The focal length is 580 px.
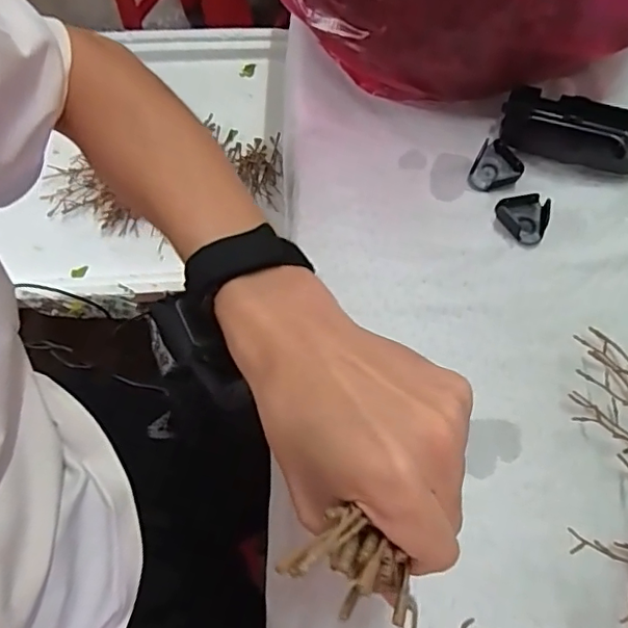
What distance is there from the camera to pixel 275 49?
98.6cm

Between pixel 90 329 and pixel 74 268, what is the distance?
0.351 ft

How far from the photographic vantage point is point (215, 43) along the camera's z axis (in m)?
0.998

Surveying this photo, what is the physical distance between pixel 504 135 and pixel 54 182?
2.424ft

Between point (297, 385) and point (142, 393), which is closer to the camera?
point (297, 385)

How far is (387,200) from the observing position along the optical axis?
436 mm

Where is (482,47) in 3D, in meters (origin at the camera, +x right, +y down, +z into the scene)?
(0.120, -0.190, 0.401)

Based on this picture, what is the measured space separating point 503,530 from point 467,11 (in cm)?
33.4

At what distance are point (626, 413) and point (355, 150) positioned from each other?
0.893 feet

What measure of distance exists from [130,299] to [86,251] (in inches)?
5.02

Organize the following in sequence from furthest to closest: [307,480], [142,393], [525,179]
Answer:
[142,393] → [525,179] → [307,480]

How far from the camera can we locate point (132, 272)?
88.8 centimetres

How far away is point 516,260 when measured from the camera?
40.9 centimetres

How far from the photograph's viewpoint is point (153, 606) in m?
0.490

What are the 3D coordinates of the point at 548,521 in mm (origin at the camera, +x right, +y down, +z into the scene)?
(140, 124, 340)

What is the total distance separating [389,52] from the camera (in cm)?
41.8

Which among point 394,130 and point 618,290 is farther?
point 394,130

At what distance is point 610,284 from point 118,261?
71.5 centimetres

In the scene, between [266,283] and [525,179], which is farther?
[525,179]

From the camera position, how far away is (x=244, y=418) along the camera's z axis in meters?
0.533

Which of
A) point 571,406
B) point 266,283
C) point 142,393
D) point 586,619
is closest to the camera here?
point 266,283

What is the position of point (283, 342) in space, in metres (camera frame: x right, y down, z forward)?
(-0.013, 0.013, 0.260)

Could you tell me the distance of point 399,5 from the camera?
0.391 m
